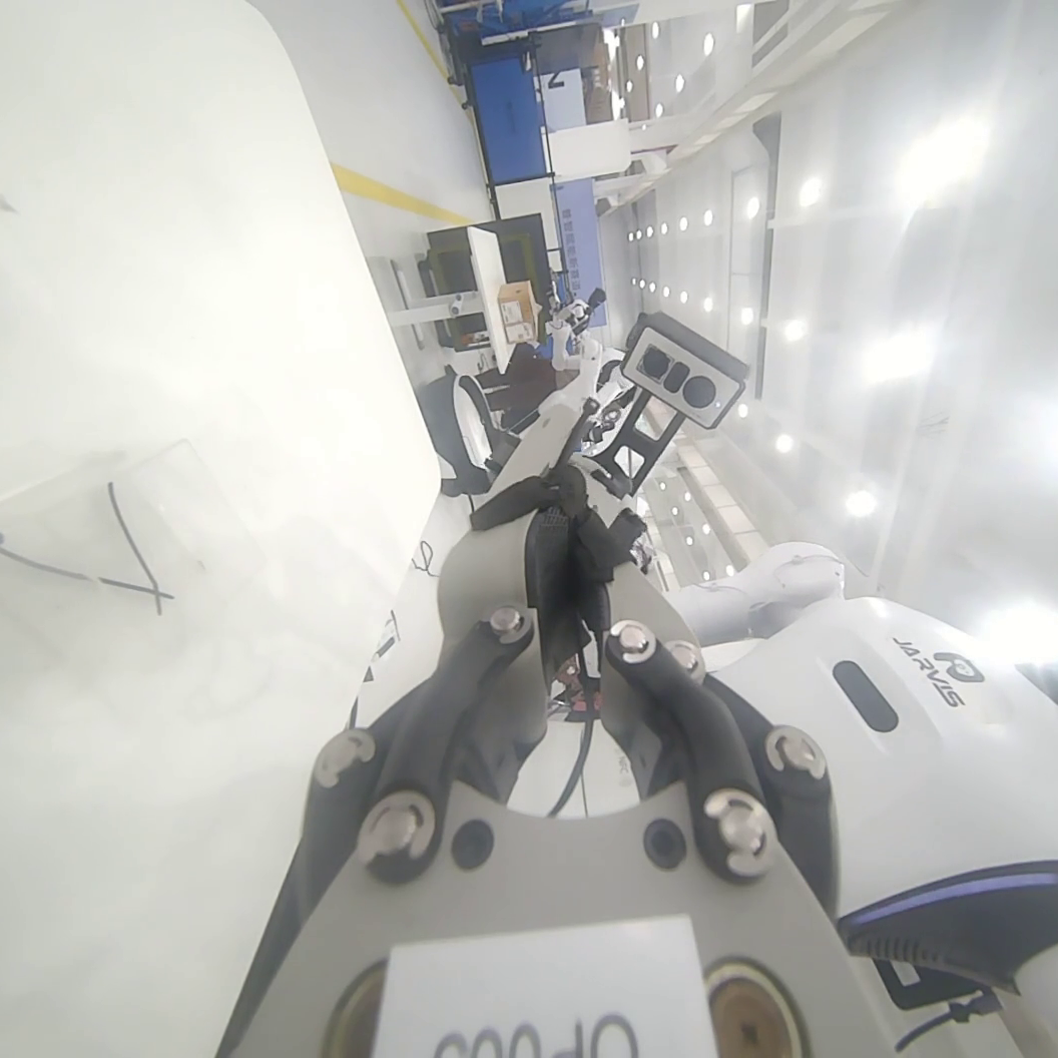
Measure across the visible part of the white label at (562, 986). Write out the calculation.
Real size ≈ 3.4 cm
Edge pixels: (383, 986), (704, 986)
Size in the image = 704 - 383 = 321 px
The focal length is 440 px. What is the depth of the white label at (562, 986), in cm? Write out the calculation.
Distance from the camera = focal length * real size / size in the image = 440 * 3.4 / 321 = 4.7 cm
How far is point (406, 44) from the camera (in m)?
3.277
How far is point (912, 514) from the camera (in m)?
4.213
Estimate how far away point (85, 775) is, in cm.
22.2
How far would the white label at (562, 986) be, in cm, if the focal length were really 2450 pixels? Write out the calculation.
Distance from the camera = focal length * real size / size in the image = 2450 * 3.4 / 321 = 26.0 cm
